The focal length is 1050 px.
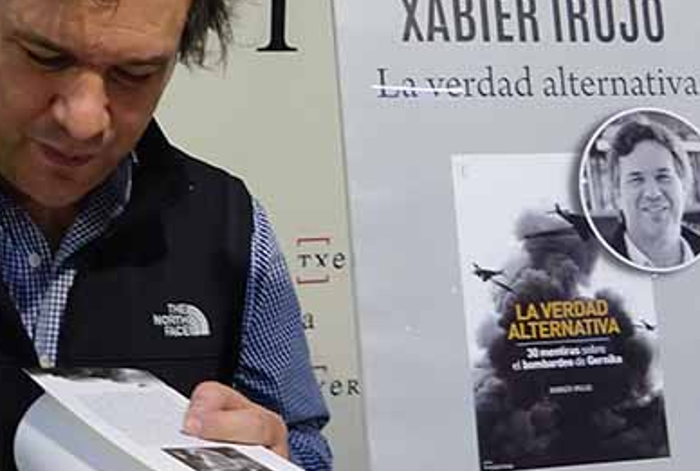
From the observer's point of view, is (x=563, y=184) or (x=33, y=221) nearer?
(x=563, y=184)

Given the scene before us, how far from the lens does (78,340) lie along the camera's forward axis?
1.10m

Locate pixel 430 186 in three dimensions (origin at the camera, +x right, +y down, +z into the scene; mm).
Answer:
(54, -34, 734)

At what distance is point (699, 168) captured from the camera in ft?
2.65

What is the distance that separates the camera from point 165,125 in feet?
5.46

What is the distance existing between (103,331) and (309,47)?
770 mm

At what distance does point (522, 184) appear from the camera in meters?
0.75

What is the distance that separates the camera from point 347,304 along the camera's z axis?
71.8 inches

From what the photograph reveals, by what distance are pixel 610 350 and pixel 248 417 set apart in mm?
270

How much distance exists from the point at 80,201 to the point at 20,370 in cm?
19

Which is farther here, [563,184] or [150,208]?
[150,208]

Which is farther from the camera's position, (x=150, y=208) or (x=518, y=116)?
(x=150, y=208)

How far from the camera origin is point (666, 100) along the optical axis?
31.8 inches

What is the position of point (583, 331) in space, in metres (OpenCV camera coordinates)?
(0.16, 0.07, 0.76)

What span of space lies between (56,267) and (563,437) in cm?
59

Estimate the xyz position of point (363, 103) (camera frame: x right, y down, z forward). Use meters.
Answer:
(0.01, -0.09, 0.73)

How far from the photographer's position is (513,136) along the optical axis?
76 cm

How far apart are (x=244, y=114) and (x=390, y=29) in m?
0.99

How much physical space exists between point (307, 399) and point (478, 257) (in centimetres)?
58

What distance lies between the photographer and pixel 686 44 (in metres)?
0.82

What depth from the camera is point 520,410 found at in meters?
0.74
